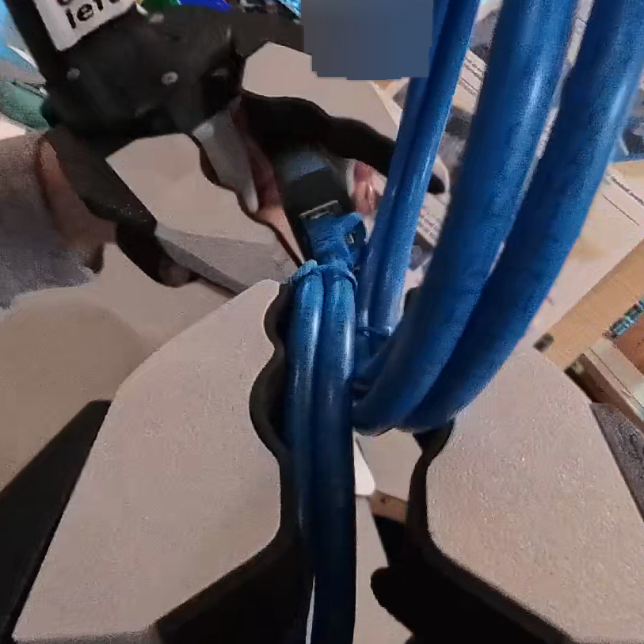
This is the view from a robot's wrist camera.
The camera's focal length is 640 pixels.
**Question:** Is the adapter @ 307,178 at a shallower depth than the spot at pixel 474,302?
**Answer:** no

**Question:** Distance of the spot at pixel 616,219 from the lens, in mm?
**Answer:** around 555 millimeters

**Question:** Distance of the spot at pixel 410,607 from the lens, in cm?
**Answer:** around 7.7 centimeters

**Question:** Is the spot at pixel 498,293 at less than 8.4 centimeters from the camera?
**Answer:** yes

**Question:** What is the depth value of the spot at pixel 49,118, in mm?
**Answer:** around 239 millimeters

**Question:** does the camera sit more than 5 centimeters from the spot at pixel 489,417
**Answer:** yes

